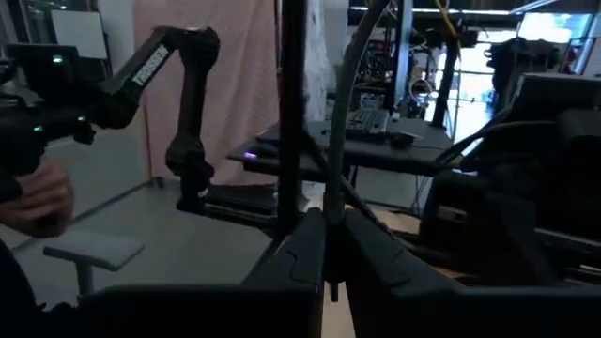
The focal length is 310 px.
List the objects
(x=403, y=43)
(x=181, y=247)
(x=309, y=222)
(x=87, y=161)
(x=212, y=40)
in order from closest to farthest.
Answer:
(x=309, y=222)
(x=212, y=40)
(x=403, y=43)
(x=181, y=247)
(x=87, y=161)

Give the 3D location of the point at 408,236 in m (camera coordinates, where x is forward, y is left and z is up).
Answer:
(0.637, -0.221, -0.138)

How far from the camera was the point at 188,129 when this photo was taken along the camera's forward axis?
0.66 metres

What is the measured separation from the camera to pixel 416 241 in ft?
2.01

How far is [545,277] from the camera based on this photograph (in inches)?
6.47

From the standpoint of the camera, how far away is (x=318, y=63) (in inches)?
98.40

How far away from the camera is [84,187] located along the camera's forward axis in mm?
2673

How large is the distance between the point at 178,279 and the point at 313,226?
1.94 meters

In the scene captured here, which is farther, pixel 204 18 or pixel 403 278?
pixel 204 18

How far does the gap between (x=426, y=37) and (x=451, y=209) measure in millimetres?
996

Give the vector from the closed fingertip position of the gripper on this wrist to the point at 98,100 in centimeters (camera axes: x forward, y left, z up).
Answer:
(30.6, 29.3, 11.4)

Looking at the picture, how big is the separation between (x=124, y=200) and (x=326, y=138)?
7.301ft

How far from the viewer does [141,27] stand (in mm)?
2285

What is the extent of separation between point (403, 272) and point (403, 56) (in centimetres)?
91.6

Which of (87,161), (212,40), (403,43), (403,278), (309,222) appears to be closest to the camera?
(403,278)

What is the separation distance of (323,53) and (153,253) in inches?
79.68

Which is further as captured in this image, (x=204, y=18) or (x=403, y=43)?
(x=204, y=18)

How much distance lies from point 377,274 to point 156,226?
246.2cm

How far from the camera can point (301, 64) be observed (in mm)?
526

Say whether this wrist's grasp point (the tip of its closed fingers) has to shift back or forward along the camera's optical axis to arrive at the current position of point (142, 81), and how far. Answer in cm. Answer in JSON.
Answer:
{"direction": "forward", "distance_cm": 34.7}

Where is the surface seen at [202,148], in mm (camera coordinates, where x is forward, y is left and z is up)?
(685, 227, 48)

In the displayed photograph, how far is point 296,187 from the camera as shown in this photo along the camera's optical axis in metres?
0.61

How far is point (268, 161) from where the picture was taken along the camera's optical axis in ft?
3.27

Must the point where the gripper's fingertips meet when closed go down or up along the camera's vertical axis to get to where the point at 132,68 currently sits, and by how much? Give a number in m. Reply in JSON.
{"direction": "up", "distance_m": 0.171}

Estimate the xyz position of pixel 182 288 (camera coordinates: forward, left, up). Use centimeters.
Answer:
(3.5, 1.4, -1.4)

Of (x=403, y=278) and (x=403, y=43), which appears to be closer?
(x=403, y=278)

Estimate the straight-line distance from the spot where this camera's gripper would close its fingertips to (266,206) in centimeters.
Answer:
61.6
